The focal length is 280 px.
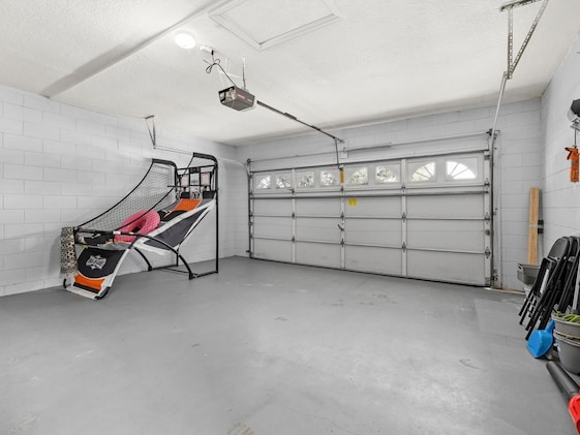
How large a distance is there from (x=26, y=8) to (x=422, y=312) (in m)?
4.67

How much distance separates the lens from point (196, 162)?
20.9ft

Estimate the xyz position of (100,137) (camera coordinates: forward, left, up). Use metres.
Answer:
(4.90, 3.18, 1.34)

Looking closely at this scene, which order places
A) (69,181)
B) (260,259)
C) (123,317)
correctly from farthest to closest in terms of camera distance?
(260,259) > (69,181) > (123,317)

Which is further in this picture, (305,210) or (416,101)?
(305,210)

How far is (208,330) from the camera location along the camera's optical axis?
2772mm

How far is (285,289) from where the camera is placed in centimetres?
424

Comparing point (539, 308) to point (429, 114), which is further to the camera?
point (429, 114)

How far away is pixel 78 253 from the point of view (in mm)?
4661

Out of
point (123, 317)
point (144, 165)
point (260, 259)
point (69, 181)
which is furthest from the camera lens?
point (260, 259)

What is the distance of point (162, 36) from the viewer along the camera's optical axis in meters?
2.67

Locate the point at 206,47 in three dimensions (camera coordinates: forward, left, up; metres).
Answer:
(2.83, 0.82, 1.68)

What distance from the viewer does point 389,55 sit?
2972mm

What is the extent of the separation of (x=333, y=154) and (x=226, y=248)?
3.52 m

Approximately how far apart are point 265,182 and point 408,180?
333 centimetres

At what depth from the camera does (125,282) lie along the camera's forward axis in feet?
15.2

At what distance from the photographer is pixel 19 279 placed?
4099mm

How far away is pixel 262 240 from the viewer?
695cm

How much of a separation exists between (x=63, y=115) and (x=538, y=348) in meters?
6.44

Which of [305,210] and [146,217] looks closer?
[146,217]

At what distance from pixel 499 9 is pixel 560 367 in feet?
8.96

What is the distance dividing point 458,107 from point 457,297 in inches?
115

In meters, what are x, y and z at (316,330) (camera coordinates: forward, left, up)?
(2.76, -0.27, -1.10)
